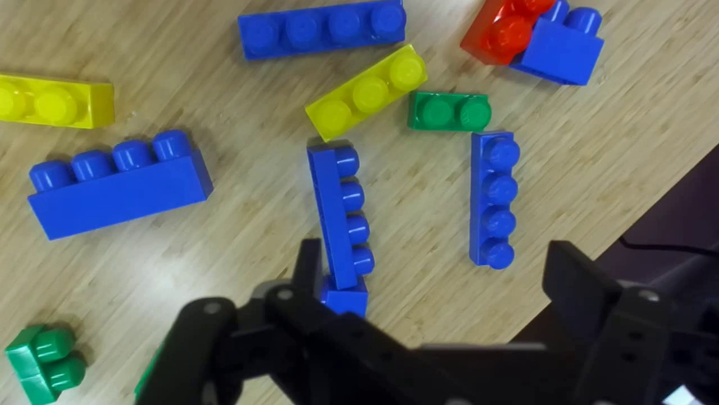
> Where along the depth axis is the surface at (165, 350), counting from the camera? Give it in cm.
Around 9.2 cm.
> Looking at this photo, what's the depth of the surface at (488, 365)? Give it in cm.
Maybe 9.0 cm.
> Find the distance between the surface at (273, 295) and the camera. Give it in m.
I'd estimate 0.114 m.
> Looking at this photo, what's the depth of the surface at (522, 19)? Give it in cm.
Looks like 28.8 cm.
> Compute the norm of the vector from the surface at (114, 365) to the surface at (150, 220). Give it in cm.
I get 15.2 cm.
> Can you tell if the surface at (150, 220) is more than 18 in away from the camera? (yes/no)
no
